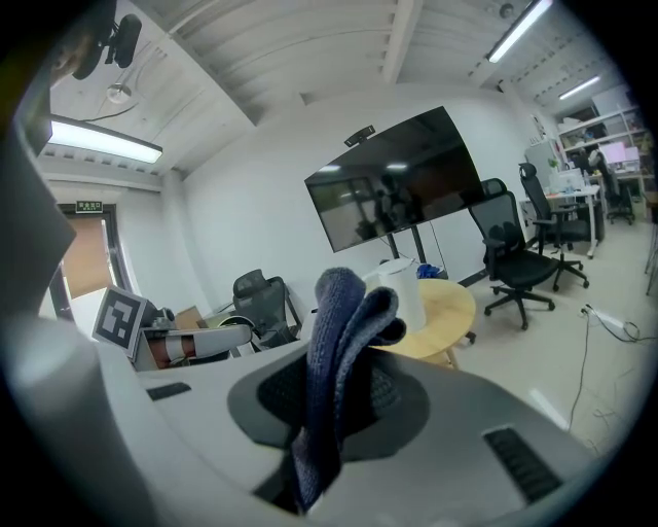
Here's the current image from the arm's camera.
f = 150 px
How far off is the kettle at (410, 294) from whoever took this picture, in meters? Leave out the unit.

0.462

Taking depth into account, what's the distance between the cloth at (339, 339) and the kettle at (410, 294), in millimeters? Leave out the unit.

461

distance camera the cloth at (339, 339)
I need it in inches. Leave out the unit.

3.1

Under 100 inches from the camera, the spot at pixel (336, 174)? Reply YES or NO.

YES

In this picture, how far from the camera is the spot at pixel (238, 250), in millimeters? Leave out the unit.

1592

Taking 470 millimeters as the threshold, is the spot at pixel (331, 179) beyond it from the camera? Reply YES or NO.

YES

